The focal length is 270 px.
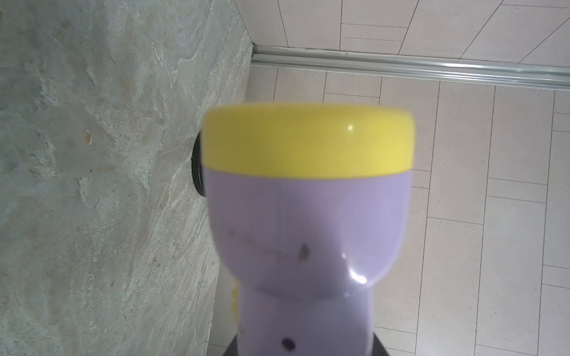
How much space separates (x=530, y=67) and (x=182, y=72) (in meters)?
0.68

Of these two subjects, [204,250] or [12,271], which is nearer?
[12,271]

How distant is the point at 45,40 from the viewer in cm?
20.6

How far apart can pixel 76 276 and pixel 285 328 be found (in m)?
0.26

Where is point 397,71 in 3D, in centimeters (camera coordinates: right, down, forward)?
(25.7, -22.7, 59.2)

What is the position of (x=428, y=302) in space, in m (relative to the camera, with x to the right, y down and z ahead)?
(0.307, 0.249, 0.535)

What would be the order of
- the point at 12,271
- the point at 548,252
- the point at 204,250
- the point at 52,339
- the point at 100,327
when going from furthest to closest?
the point at 548,252
the point at 204,250
the point at 100,327
the point at 52,339
the point at 12,271

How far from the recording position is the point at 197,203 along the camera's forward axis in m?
0.43

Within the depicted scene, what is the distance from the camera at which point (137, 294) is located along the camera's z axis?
0.32m

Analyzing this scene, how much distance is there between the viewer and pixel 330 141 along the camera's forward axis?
0.05 metres

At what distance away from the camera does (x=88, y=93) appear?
24.1cm

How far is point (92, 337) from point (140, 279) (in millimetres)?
67

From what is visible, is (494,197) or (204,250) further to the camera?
(494,197)

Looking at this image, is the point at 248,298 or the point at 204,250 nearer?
the point at 248,298

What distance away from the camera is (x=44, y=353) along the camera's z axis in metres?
0.22

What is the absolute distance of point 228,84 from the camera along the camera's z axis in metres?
0.50

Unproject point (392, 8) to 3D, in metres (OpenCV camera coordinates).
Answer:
(0.193, -0.282, 0.470)

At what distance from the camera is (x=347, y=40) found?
1.861 ft

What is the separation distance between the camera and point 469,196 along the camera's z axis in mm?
546

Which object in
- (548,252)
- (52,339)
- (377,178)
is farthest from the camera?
(548,252)

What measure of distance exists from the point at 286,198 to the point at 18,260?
0.24 metres

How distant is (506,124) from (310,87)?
44.3cm

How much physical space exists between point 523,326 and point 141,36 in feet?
2.61
